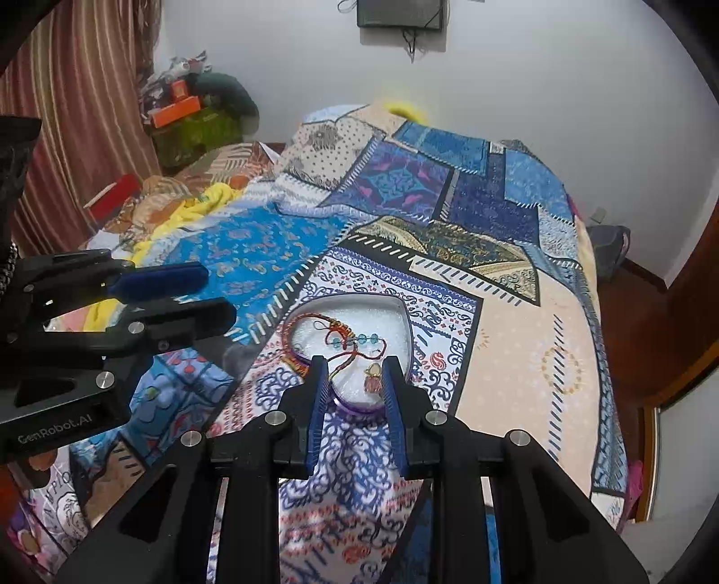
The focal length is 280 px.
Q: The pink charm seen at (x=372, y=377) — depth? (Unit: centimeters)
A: 18.4 centimeters or so.
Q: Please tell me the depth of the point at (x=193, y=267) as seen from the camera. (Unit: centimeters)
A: The depth is 13.3 centimeters.
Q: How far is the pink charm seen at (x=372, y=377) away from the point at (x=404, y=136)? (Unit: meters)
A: Best guess: 0.656 meters.
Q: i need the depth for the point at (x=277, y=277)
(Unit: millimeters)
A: Approximately 285 millimeters.
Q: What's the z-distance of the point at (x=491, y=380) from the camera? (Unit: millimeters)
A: Roughly 208 millimeters.
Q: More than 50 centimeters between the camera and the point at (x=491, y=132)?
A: Yes.
